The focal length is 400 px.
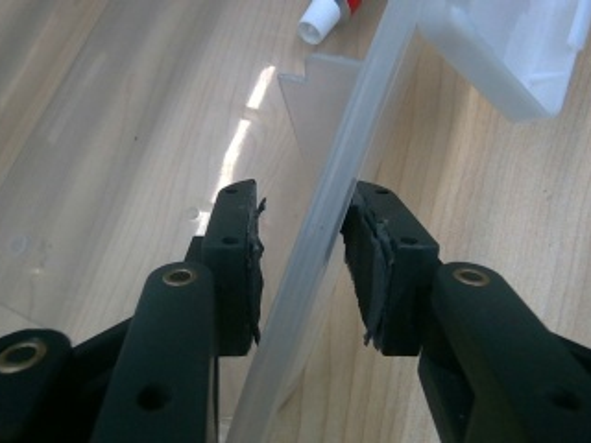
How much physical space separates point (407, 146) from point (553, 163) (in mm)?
57

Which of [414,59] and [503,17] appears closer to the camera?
[503,17]

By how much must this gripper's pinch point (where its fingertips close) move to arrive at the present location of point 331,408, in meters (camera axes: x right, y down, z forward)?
(0.009, 0.068, 0.038)

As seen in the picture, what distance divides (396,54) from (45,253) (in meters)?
0.178

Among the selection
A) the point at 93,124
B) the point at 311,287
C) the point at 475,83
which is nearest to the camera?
the point at 311,287

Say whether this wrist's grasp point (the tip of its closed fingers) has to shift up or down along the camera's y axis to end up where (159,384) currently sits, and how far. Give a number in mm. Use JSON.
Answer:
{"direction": "down", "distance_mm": 19}

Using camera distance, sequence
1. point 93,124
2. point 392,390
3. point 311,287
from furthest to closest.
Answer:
point 93,124
point 392,390
point 311,287

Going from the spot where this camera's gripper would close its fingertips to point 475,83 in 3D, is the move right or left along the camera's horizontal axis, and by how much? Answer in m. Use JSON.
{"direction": "right", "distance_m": 0.043}

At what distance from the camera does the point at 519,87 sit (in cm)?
10.6

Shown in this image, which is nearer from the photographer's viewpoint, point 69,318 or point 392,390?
point 392,390

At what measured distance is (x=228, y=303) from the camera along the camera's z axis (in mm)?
78

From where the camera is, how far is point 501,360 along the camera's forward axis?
54 mm

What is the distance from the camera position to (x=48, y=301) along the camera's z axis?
0.177 metres

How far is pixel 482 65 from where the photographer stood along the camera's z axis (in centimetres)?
10.0

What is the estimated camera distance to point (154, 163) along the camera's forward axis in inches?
7.46

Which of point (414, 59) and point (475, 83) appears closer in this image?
point (475, 83)

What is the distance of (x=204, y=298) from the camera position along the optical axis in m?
0.068

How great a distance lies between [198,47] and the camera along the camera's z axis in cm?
20.5

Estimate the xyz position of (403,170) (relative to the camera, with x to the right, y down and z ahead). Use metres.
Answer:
(0.045, -0.021, 0.172)

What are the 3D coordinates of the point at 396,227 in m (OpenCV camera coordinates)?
(0.020, 0.001, 0.082)

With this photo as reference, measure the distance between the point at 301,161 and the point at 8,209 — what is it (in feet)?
0.492

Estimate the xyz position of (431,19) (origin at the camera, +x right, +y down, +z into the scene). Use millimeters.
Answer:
(30, -46, 91)

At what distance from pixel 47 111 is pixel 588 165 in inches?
10.06

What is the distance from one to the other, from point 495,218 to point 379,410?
8.6 centimetres

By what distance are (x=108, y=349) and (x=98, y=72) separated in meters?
0.193

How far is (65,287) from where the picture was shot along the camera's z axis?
17.8 centimetres

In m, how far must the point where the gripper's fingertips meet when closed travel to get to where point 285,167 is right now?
0.073
